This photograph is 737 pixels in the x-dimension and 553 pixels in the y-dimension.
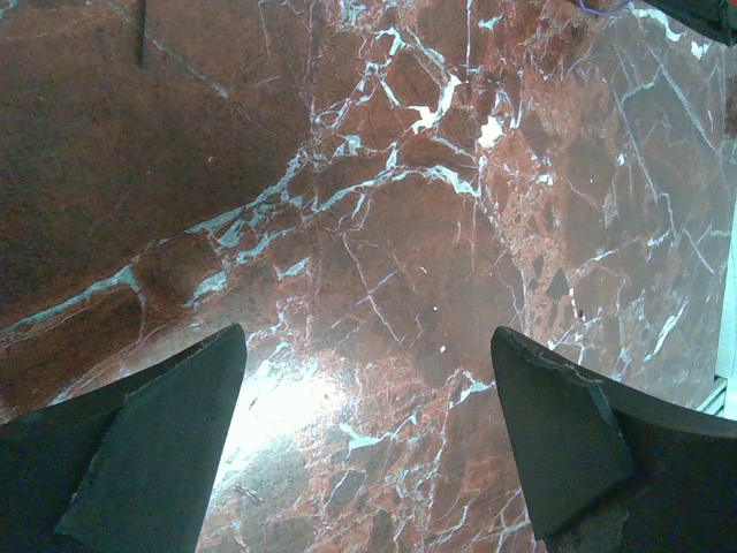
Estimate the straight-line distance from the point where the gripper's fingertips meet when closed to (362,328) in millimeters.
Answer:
61

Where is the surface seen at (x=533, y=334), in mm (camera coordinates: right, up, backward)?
(112, -39, -307)

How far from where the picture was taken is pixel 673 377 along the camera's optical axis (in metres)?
0.51

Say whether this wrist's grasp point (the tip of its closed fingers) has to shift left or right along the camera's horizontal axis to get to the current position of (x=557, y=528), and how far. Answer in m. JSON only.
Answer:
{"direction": "right", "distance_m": 0.048}

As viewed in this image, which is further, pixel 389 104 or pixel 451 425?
pixel 451 425

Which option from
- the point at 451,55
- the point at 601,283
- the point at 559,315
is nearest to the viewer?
the point at 451,55

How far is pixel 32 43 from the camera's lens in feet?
0.40

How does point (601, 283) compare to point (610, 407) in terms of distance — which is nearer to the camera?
point (610, 407)

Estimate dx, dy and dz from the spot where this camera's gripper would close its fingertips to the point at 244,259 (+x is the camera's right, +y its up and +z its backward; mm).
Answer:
(-41, 25, -19)

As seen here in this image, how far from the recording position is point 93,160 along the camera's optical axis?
0.13 meters

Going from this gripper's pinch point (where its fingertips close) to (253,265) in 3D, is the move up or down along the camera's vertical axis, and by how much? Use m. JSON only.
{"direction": "up", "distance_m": 0.023}

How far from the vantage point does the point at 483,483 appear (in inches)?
11.46

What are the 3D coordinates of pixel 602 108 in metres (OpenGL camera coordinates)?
(0.171, 0.124, -0.327)

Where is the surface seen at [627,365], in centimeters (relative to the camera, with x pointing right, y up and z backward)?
(24.0, -8.2, -41.8)

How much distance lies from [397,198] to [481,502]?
8.27 inches

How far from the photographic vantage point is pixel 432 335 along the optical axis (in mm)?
241

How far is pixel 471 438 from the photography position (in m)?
0.28

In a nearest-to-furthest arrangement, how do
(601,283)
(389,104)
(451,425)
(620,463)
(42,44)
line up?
(620,463) < (42,44) < (389,104) < (451,425) < (601,283)

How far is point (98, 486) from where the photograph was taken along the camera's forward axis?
0.07m

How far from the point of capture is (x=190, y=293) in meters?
0.16

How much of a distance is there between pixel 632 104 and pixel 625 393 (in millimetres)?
351

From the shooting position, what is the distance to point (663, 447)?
63 millimetres

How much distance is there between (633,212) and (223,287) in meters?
0.36

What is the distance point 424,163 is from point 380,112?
3.5cm

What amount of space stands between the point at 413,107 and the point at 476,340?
0.14 meters

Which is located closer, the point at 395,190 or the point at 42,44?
the point at 42,44

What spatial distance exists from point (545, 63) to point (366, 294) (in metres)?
0.19
